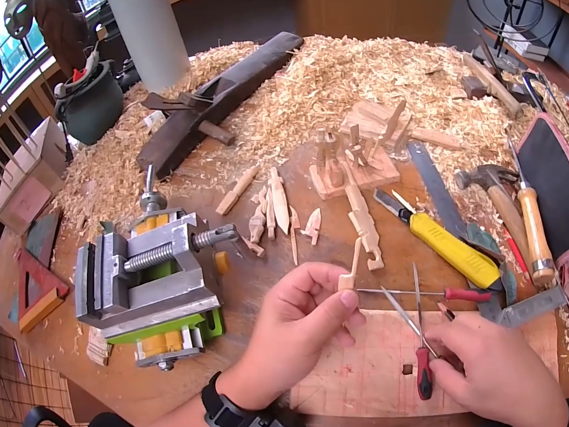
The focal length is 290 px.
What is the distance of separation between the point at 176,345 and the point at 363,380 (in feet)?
0.643

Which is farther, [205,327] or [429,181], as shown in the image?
[429,181]

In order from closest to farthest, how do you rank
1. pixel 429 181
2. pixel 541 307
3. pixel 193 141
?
pixel 541 307, pixel 429 181, pixel 193 141

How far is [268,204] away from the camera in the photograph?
384 mm

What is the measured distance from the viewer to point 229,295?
0.337 m

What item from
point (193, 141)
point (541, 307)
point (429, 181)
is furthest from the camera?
point (193, 141)

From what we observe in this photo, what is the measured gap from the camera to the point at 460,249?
286 mm

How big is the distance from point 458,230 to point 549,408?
23.8 cm

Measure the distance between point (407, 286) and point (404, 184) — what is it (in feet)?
0.476

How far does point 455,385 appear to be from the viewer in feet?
0.602

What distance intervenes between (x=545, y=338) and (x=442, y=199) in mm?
230

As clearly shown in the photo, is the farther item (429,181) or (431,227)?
(429,181)

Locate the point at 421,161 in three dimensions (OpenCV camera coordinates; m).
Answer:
(0.193, -0.078, 0.381)

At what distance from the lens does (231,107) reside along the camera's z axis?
0.504 meters

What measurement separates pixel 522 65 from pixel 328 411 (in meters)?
0.847

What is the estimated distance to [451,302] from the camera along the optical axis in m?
0.279

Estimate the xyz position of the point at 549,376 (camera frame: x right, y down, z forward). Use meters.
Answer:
(0.202, 0.129, 0.129)

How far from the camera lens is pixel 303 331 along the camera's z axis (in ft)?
0.691

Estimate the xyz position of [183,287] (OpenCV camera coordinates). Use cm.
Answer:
(-9.0, 6.0, 23.6)

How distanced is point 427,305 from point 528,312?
0.129 meters

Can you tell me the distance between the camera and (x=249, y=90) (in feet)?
1.685

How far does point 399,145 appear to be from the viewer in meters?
0.405
